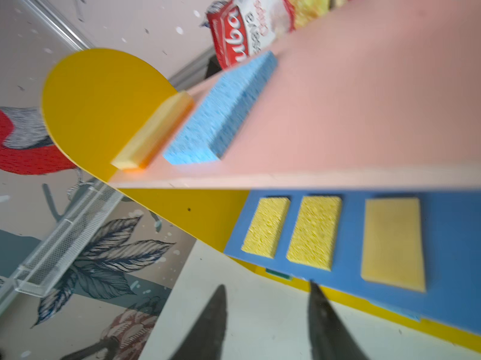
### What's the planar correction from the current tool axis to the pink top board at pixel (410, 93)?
right 6.3 centimetres, up 7.9 centimetres

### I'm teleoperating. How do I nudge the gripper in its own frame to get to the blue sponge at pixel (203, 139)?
left 5.1 centimetres, up 4.2 centimetres, forward 9.1 centimetres

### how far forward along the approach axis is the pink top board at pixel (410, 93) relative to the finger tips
3.5 centimetres

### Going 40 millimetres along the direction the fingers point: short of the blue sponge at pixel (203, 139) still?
yes

